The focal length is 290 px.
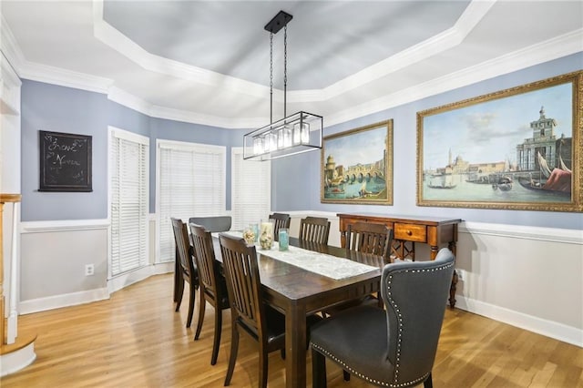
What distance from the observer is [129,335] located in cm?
262

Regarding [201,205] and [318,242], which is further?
[201,205]

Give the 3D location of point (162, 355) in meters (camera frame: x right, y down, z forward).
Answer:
(-1.02, 1.28, 2.30)

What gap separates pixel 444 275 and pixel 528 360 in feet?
5.56

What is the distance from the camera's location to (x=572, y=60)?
99.4 inches

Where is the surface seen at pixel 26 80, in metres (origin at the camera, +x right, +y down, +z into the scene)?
(-2.80, -1.20, 3.08)

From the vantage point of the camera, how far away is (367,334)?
62.6 inches

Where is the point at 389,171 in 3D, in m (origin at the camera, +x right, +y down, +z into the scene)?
(1.35, -0.31, 4.01)

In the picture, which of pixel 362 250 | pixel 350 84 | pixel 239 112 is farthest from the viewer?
pixel 239 112

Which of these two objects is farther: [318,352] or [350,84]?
[350,84]

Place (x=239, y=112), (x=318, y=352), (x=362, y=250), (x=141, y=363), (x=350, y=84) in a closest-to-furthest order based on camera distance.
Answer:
1. (x=318, y=352)
2. (x=141, y=363)
3. (x=362, y=250)
4. (x=350, y=84)
5. (x=239, y=112)

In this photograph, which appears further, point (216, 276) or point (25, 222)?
point (25, 222)

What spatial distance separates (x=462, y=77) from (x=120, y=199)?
14.6ft

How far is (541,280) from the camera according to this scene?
8.77 ft

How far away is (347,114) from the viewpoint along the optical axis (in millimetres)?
4621

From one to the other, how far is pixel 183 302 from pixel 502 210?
3.61 meters

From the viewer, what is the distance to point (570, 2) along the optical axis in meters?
2.13

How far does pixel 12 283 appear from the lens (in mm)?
2389

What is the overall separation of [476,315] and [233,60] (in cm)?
381

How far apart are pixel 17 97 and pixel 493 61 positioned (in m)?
4.87

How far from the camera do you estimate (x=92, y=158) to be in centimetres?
347

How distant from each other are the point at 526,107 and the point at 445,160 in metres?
0.87

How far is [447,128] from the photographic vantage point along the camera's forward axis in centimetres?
337
